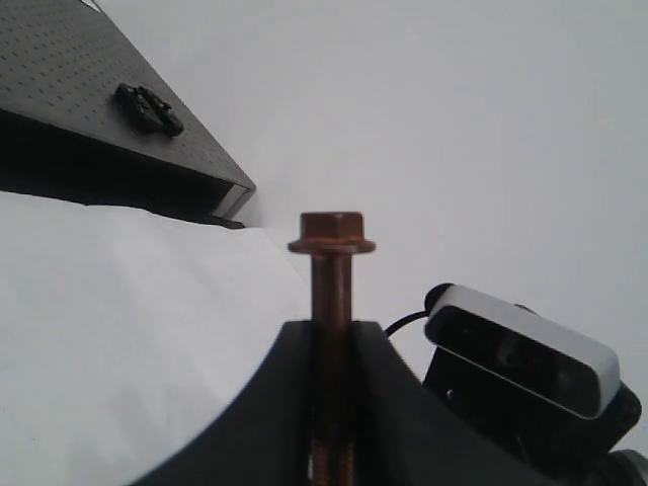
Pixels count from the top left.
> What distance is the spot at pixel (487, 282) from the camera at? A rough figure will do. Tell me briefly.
72 centimetres or so.
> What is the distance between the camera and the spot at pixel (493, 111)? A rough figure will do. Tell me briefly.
The spot at pixel (493, 111) sits about 73 centimetres away.
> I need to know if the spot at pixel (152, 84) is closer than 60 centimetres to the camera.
nope
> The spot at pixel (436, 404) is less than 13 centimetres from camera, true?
yep
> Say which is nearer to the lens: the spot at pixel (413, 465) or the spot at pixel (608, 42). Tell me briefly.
The spot at pixel (413, 465) is in front.
